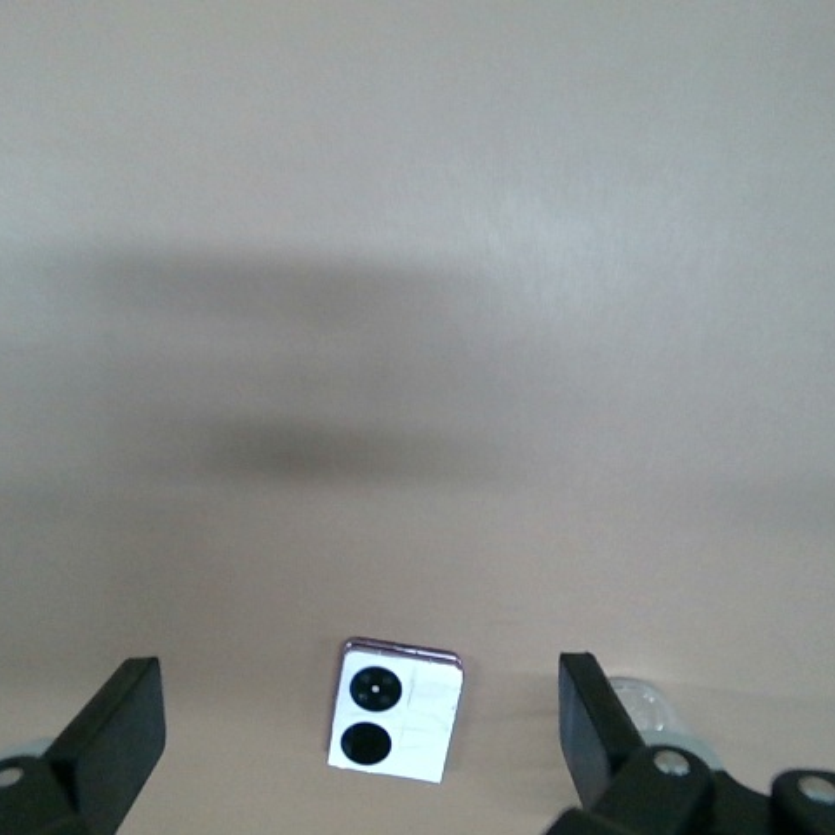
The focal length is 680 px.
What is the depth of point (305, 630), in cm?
41.7
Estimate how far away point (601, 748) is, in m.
0.116
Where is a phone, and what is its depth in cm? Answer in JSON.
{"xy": [397, 714], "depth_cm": 41.6}
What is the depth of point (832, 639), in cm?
40.7
